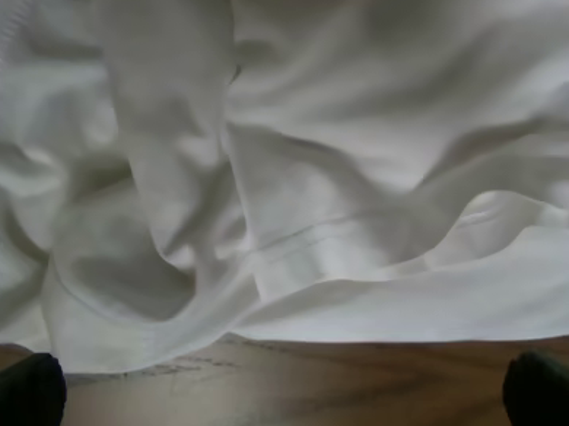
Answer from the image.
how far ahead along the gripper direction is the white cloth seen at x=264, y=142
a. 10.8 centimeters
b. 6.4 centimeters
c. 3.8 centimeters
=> a. 10.8 centimeters
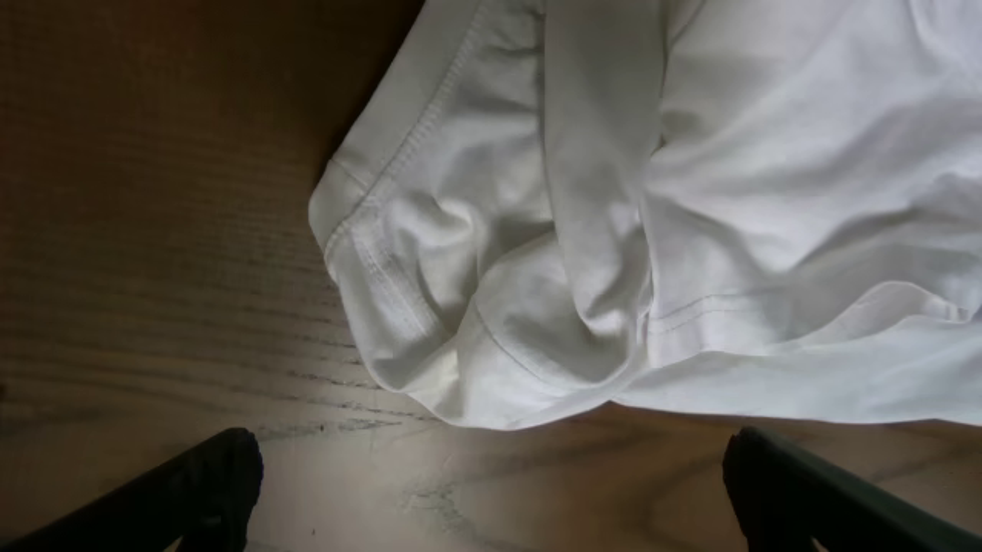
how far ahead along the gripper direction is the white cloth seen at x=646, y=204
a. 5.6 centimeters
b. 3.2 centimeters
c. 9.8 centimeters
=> c. 9.8 centimeters
